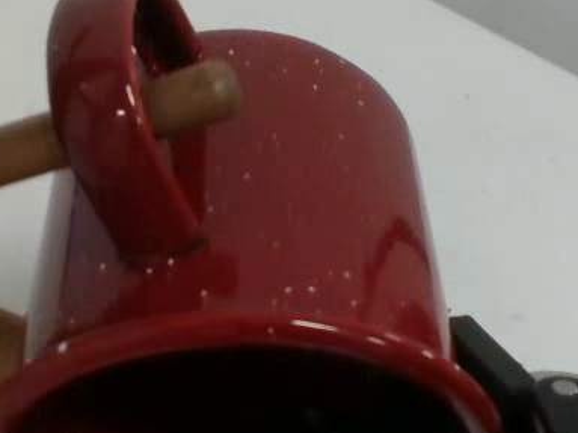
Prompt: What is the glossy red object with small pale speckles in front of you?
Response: It is a red mug with a handle.

Prompt: What is the true 3D distance from the spot at pixel (x=528, y=273) to the red mug at (x=258, y=187), in centimeters? Roughly is fine.
Response: 25 centimeters

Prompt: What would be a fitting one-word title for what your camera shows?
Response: Mug

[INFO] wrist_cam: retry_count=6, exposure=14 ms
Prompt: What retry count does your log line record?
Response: 6 retries

Prompt: How much distance lies between the spot at pixel (x=569, y=186) and the spot at pixel (x=394, y=11), point to point, in centimeters? Roughly is fine.
Response: 14 centimeters

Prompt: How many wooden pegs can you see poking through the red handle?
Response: Just one

